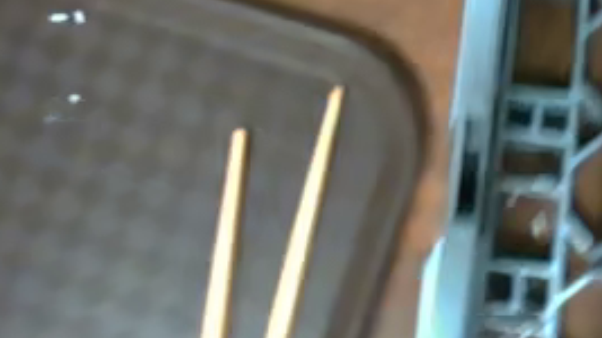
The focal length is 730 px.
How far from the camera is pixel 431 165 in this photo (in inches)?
11.23

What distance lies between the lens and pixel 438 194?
0.925 feet

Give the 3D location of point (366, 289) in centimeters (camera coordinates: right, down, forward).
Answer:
(2.6, 4.7, 28.2)

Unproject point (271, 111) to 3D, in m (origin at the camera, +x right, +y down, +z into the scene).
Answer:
(-0.010, -0.023, 0.304)

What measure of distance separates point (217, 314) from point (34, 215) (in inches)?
3.35

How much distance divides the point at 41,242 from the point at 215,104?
0.09 metres

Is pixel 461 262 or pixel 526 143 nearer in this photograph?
pixel 461 262

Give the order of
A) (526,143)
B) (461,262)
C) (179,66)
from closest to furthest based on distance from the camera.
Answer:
(461,262) → (526,143) → (179,66)

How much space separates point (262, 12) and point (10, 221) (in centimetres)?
13.1

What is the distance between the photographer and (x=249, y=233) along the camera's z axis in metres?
0.30

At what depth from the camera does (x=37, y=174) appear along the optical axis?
31.9 cm

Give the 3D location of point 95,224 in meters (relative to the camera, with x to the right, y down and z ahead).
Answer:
(-0.079, 0.023, 0.310)

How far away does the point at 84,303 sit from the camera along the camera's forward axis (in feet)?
1.00

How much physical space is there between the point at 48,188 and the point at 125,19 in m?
0.08

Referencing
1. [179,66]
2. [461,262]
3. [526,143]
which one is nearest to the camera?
[461,262]

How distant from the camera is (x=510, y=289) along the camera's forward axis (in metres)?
0.26

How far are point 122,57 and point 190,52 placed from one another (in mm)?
28

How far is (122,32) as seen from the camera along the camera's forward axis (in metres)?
0.32

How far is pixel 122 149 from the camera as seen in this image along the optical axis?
31.4 centimetres

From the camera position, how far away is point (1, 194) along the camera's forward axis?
1.051ft

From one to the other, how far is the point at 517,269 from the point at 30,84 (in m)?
0.21

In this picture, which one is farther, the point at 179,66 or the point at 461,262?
the point at 179,66
